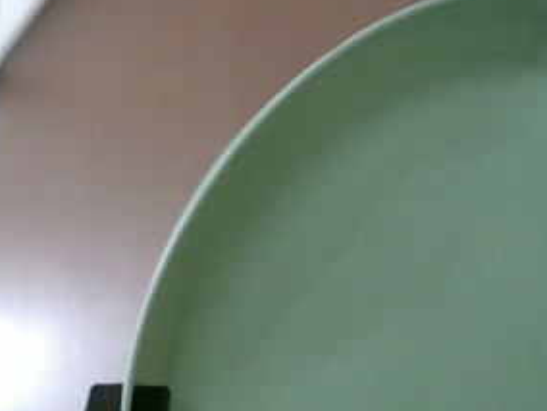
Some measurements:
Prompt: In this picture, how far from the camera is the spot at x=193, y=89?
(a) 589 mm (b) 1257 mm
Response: (a) 589 mm

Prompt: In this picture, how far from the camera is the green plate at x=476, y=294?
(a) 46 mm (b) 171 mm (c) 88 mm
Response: (b) 171 mm

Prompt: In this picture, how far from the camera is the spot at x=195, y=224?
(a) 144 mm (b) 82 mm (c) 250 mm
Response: (a) 144 mm

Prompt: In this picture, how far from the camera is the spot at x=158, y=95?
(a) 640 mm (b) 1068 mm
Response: (a) 640 mm

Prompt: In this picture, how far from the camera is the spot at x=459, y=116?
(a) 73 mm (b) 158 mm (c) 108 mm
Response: (b) 158 mm

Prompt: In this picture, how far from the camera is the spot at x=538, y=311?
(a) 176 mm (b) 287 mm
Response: (a) 176 mm

